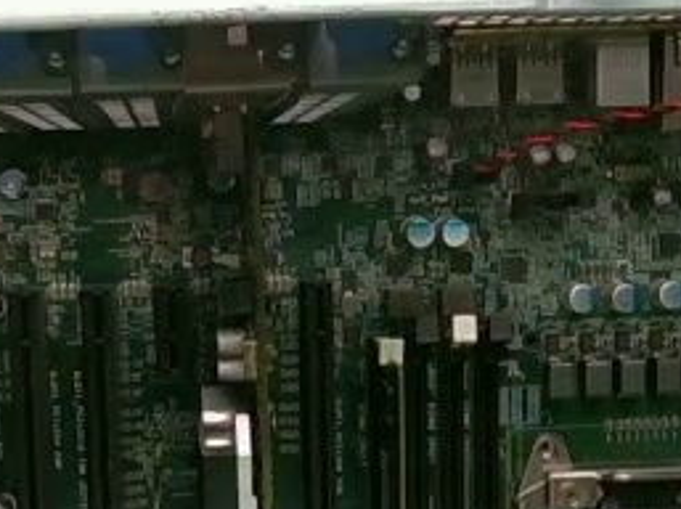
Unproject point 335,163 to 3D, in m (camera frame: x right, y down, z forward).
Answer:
(-0.002, -0.026, 0.296)

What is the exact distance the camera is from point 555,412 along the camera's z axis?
12.18 inches

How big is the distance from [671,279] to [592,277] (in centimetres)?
2.2

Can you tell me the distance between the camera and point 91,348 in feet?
0.938

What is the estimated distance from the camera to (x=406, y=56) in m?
0.189

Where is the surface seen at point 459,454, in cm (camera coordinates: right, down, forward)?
(3.3, 5.7, 30.3)

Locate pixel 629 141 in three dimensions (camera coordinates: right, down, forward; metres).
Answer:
(0.081, -0.032, 0.309)

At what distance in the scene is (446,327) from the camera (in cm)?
29.2

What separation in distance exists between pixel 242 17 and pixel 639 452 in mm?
216

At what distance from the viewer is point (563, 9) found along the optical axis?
151 millimetres

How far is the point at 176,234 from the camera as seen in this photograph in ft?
0.953

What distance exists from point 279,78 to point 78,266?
125mm

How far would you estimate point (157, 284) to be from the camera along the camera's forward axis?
0.951 ft

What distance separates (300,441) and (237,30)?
0.487ft

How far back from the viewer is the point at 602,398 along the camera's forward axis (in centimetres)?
31.1

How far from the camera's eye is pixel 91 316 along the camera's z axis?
28.5 cm

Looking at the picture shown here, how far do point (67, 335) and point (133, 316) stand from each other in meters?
0.019
